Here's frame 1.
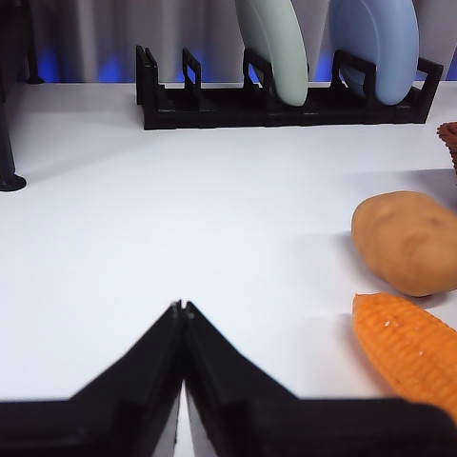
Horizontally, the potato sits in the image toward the right.
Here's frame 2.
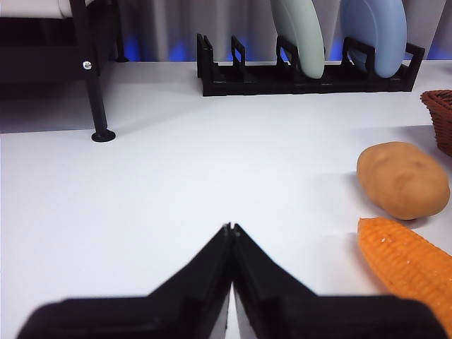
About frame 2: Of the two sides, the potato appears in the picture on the right.
